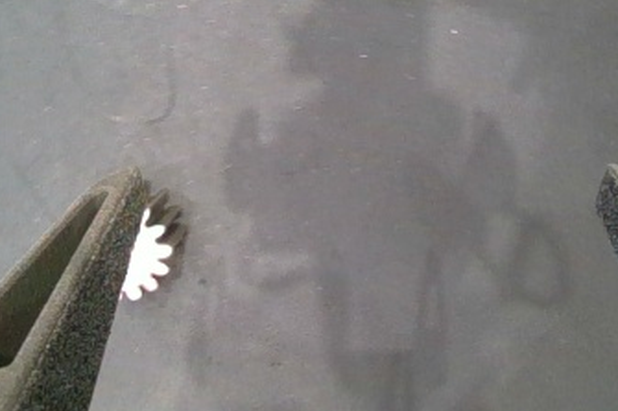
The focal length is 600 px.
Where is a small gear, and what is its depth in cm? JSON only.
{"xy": [163, 229], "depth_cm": 27.1}
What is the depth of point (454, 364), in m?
0.30
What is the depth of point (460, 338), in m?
0.30
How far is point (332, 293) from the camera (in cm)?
29.6
